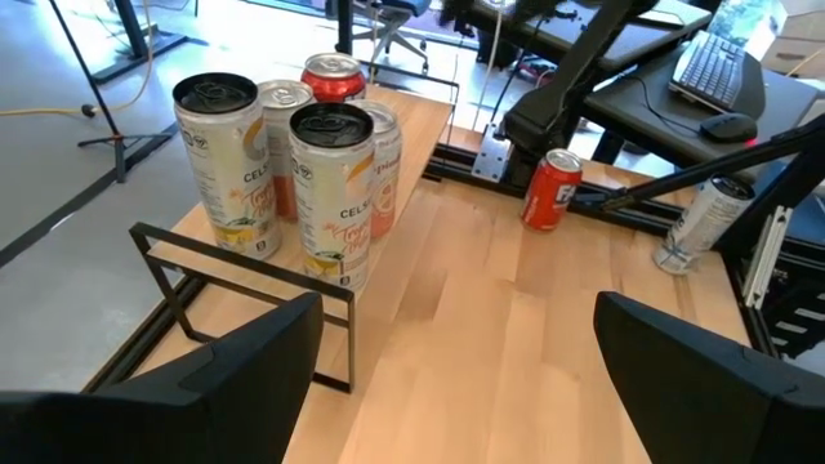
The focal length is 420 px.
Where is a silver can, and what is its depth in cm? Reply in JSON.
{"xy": [215, 96], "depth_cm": 28.2}
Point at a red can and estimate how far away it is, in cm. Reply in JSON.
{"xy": [557, 175], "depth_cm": 59.4}
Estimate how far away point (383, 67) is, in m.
2.697
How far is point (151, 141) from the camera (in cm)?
207.2
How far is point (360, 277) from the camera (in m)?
0.359
